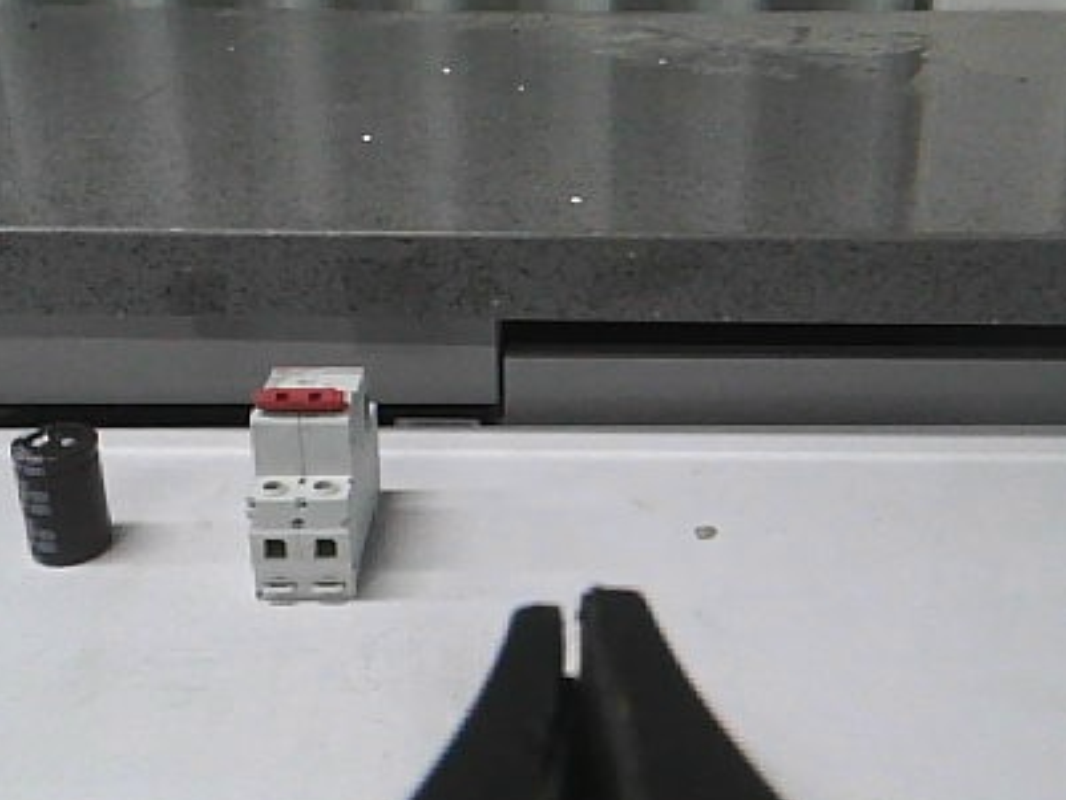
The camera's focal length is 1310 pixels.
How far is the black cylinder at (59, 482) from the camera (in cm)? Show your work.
Actual span ≈ 5.2 cm
Edge pixels: (51, 427), (72, 563)
Span in pixels = √((72 - 51)² + (563 - 427)²) = 138 px
Depth = focal length × actual span / span in pixels = 1310 × 5.2 / 138 = 49.4 cm
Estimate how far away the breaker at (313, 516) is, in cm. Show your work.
Actual span ≈ 8.3 cm
Edge pixels: (313, 368), (313, 599)
Span in pixels = 599 - 368 = 231 px
Depth = focal length × actual span / span in pixels = 1310 × 8.3 / 231 = 47.1 cm
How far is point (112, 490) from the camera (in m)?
0.55
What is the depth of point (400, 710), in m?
0.42
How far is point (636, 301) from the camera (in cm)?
55.5
